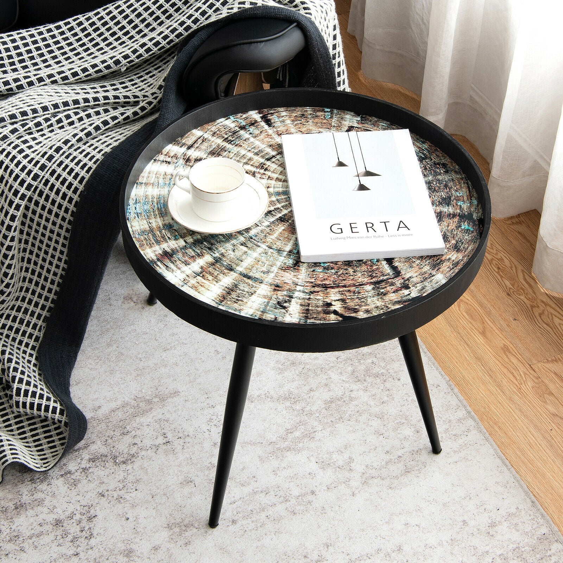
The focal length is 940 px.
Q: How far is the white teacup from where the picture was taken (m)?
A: 1.37
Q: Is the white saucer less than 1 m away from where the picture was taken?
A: no
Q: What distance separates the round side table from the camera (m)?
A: 1.35
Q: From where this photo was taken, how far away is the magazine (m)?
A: 1.40
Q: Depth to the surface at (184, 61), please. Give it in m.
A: 1.69
